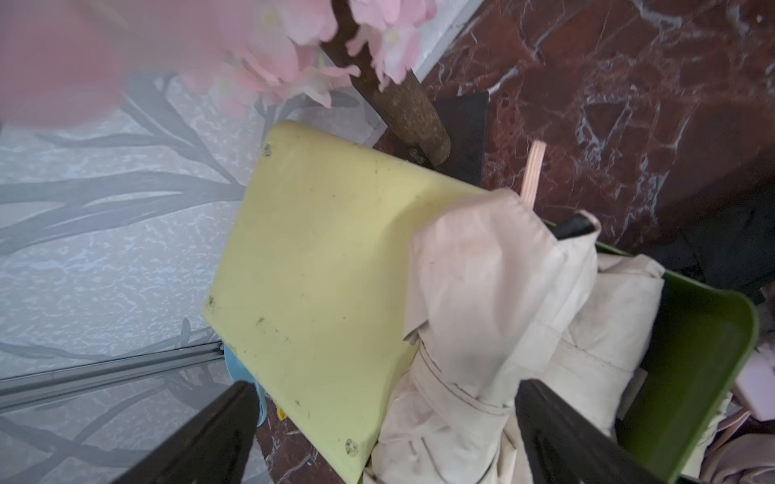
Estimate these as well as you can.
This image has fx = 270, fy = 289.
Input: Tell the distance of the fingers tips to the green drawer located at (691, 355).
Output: About 6.4 inches.
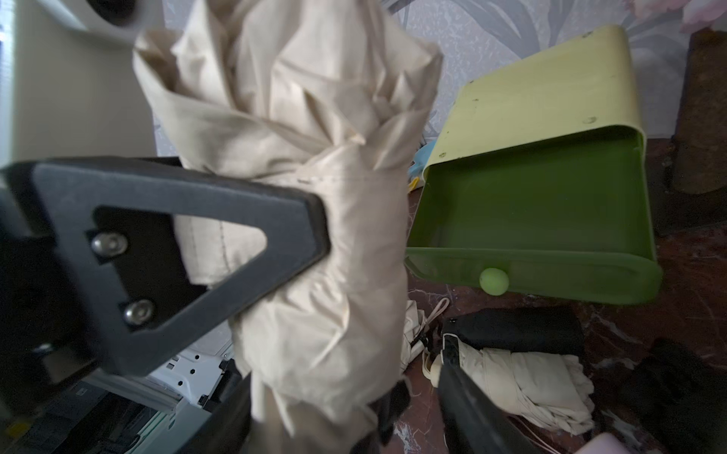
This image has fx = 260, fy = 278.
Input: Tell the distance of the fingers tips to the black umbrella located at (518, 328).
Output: About 11.8 inches.
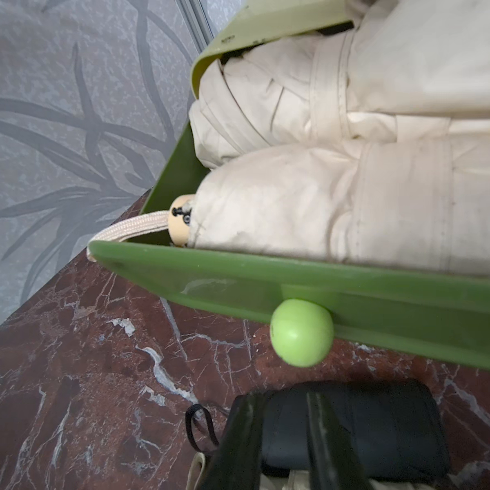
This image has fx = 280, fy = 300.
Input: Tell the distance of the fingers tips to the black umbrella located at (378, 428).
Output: About 4.7 inches.
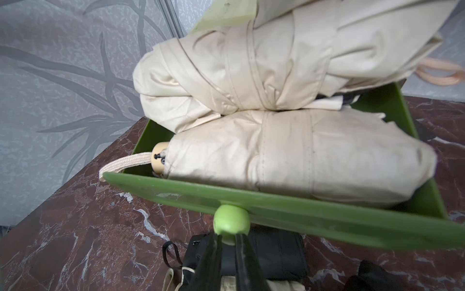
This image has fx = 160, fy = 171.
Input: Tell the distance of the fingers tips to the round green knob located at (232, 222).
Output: About 0.5 inches.
